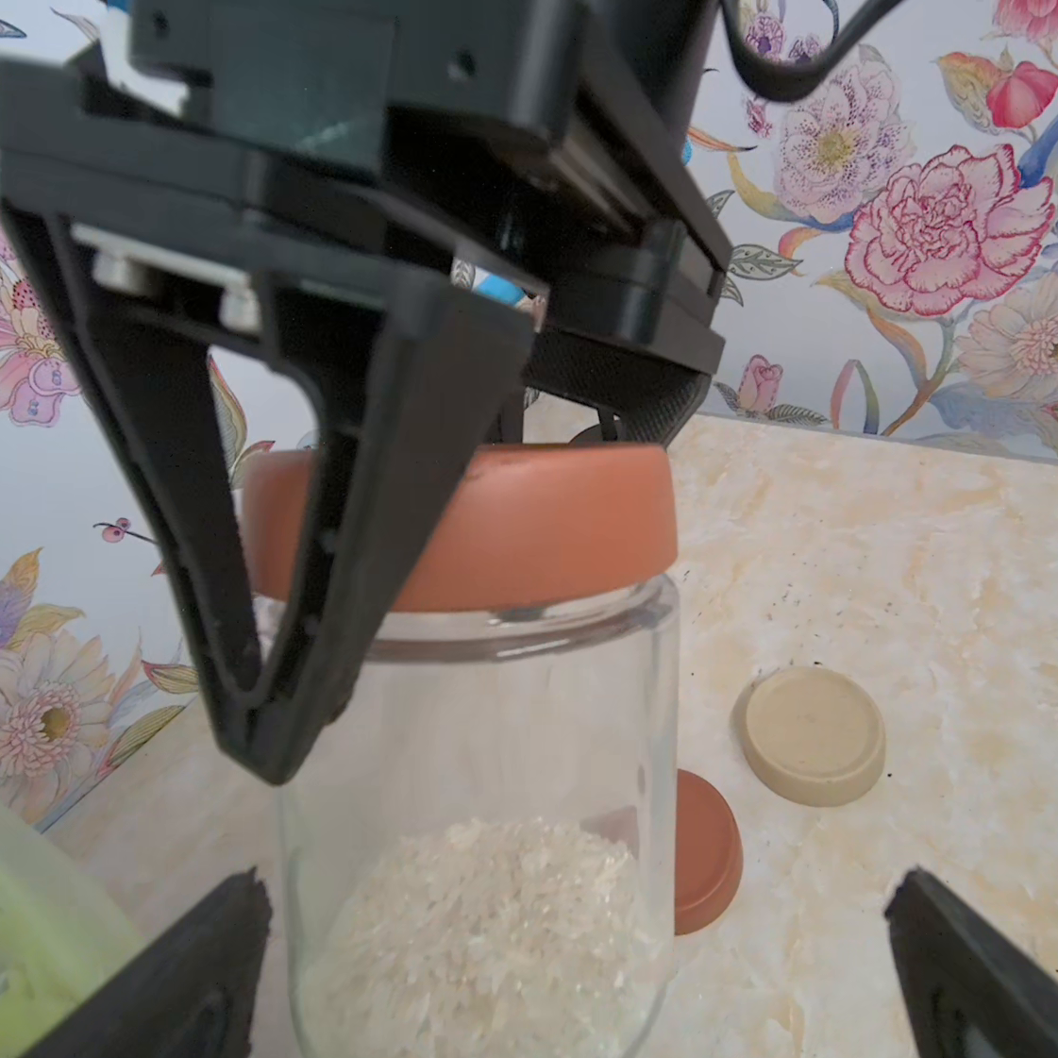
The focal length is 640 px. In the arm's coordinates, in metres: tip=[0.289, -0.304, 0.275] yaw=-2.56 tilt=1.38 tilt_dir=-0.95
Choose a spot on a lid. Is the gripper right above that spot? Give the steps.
Lid: pixel (814, 733)
Spot straight below the gripper: (643, 1056)
Gap right in the picture ≈ 0.094 m
Gap up in the picture ≈ 0.198 m
Picture right, in the arm's axes = (cos(yaw), sin(yaw)) = (cos(-2.56), sin(-2.56)) = (-0.836, -0.549)
Picture up, in the arm's axes = (-sin(yaw), cos(yaw)) = (0.549, -0.836)
Move = gap right * picture right + gap up * picture up = 0.094 * (-0.836, -0.549) + 0.198 * (0.549, -0.836) = (0.030, -0.217) m
Goal = tip + move = (0.289, -0.304) + (0.030, -0.217) = (0.319, -0.521) m
Length of the move = sqrt(0.030^2 + (-0.217)^2) = 0.219 m
Lined up (within 0.02 m)? 0.219 >= 0.02, so no
